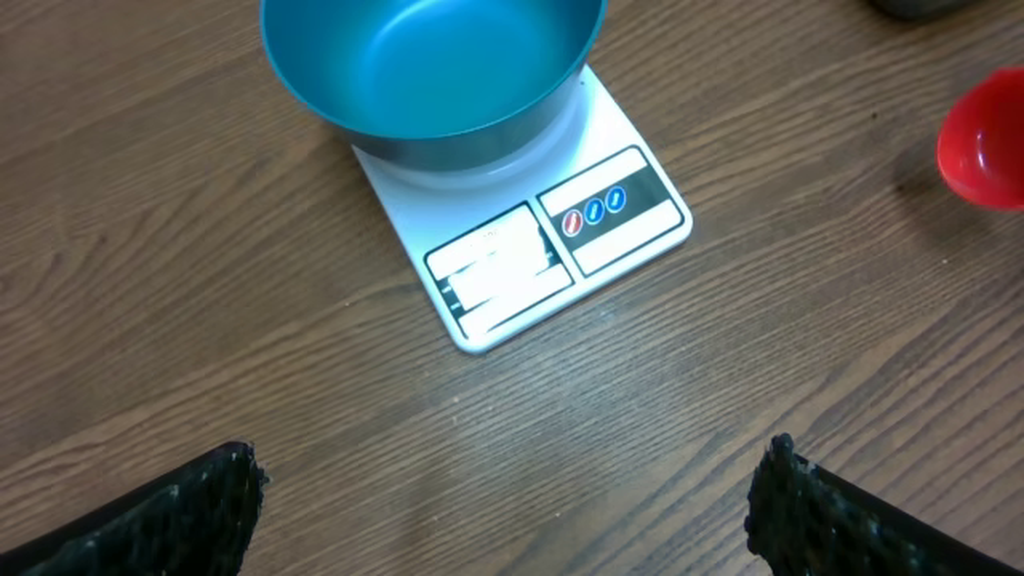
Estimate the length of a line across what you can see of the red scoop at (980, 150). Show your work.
True size ≈ 5.8 cm
Edges: (980, 84), (980, 205)
Size in pixels = 205 - 84 = 121 px
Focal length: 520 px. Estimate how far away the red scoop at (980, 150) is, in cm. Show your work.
Distance from the camera = focal length × true size / size in pixels = 520 × 5.8 / 121 = 24.9 cm
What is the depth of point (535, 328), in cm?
29.7
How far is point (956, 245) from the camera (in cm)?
29.4
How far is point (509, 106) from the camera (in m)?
0.29
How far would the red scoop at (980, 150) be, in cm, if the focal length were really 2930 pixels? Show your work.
Distance from the camera = focal length × true size / size in pixels = 2930 × 5.8 / 121 = 140.4 cm
